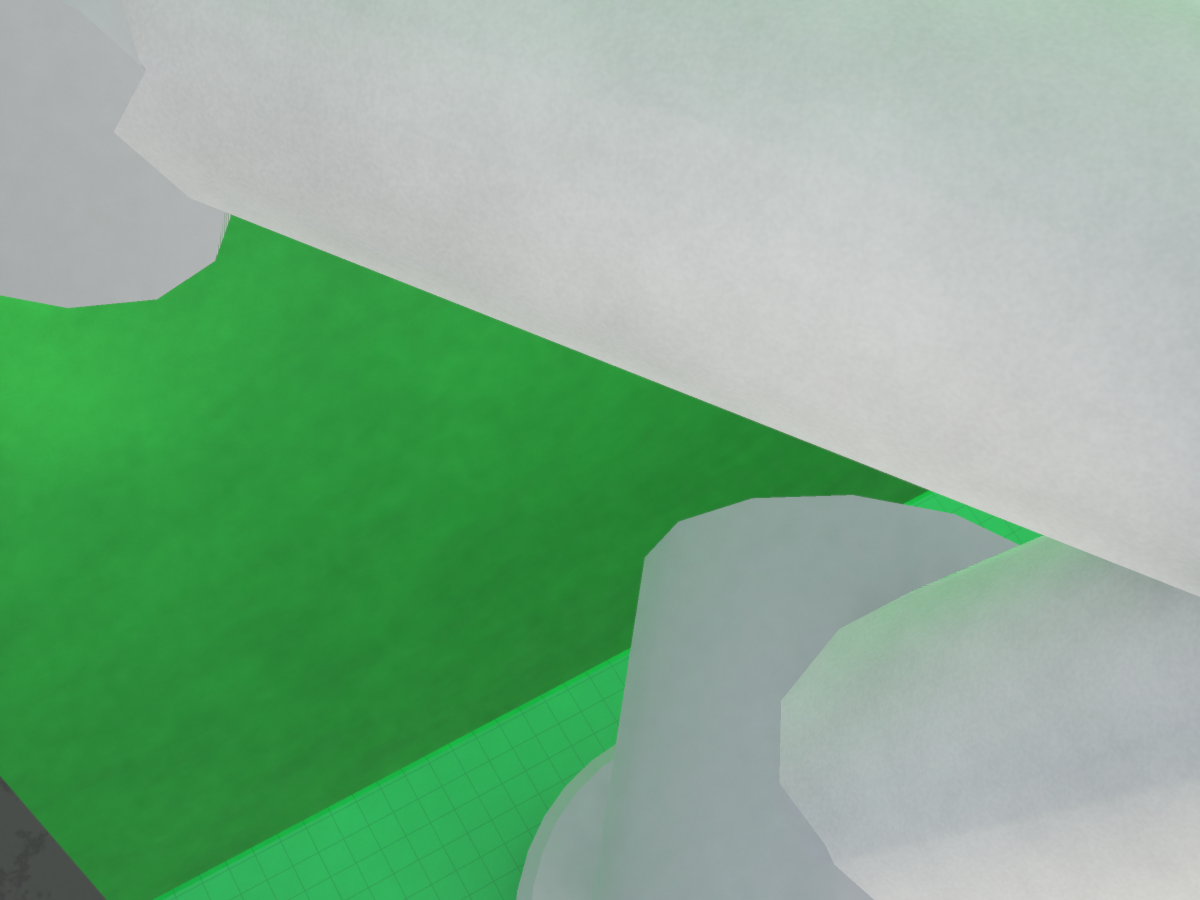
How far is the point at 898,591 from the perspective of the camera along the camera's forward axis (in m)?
0.288

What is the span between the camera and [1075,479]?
0.178 metres

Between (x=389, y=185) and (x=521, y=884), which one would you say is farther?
(x=521, y=884)

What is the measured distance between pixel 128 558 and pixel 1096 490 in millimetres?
566

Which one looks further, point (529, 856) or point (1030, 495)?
point (529, 856)

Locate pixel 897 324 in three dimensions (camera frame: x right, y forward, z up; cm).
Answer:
(3.5, 17.8, 1.5)

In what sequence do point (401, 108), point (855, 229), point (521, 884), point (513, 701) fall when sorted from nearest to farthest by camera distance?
point (855, 229)
point (401, 108)
point (521, 884)
point (513, 701)

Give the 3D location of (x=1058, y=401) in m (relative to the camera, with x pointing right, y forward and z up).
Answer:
(0.053, 0.172, 0.006)

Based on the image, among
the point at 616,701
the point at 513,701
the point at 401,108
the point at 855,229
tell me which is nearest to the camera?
the point at 855,229

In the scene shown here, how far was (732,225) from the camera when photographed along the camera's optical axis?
0.607ft

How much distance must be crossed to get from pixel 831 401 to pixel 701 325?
0.019 metres

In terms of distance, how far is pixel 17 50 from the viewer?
0.224 meters

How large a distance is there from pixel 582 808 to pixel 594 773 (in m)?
0.011

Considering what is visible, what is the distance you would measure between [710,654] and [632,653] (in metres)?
0.034

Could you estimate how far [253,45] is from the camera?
212 mm

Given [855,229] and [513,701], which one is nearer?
[855,229]

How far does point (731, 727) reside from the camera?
0.919 feet

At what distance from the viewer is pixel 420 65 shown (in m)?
0.200

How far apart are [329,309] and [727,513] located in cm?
32.6

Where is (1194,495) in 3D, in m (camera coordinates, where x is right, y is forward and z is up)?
(0.067, 0.170, -0.005)

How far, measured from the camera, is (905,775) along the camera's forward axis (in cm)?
24.5

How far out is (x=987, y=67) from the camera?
0.571 ft
